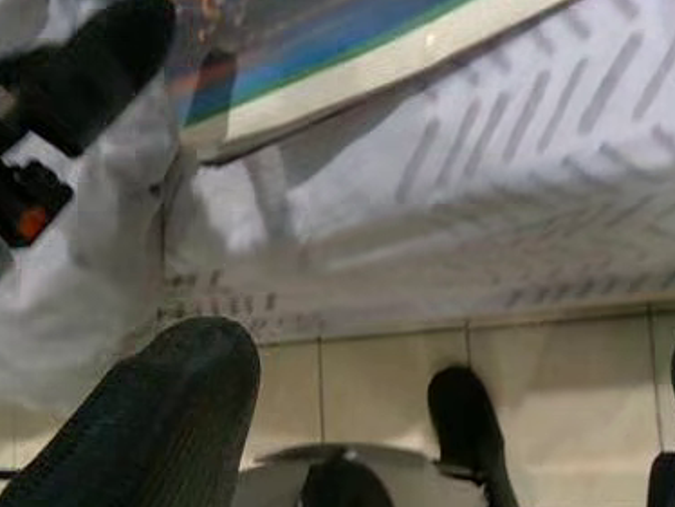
Operator: Straight-line distance, the spot at (x=134, y=504) to the spot at (x=98, y=448) (cm)?
Robot: 0.7 cm
Operator: Between the spot at (x=654, y=6) and the spot at (x=192, y=91), which is nearer the lens?
Robot: the spot at (x=654, y=6)
Operator: Which is the far one, the spot at (x=134, y=504) or the spot at (x=497, y=103)?
Robot: the spot at (x=497, y=103)
Operator: What is the distance between the camera and the spot at (x=98, y=448) (cm)?
Robot: 6.9 cm
Operator: Is the spot at (x=320, y=208) less than 10 cm out from the lens? Reply YES or NO.
Robot: NO
Operator: Estimate how far the spot at (x=192, y=91) lies from the spot at (x=497, y=103) in the physical scene. In cm, please.
Robot: 13.4 cm
Operator: Estimate depth: the spot at (x=208, y=64). In cm, please.
Robot: 32.5 cm
